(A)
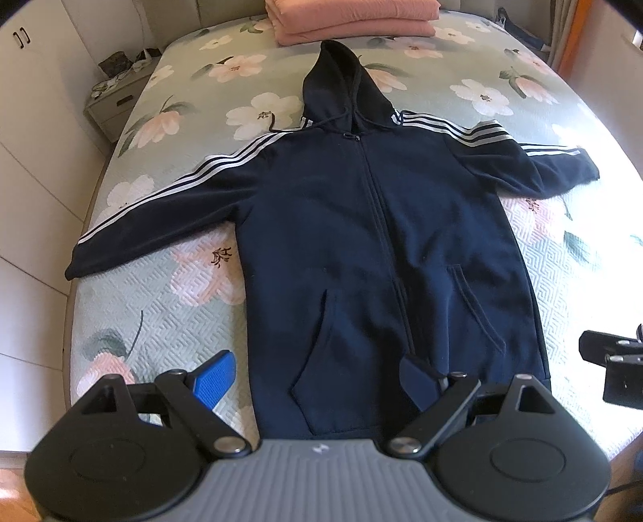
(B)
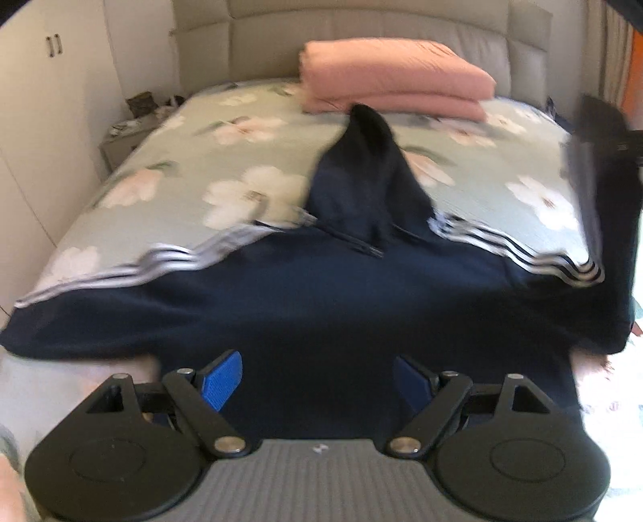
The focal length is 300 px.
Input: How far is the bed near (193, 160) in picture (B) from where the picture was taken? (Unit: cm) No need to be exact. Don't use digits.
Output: sixty-three centimetres
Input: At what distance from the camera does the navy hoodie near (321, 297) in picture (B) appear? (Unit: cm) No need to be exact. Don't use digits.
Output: thirty-six centimetres
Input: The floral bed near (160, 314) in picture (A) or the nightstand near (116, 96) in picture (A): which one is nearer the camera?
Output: the floral bed
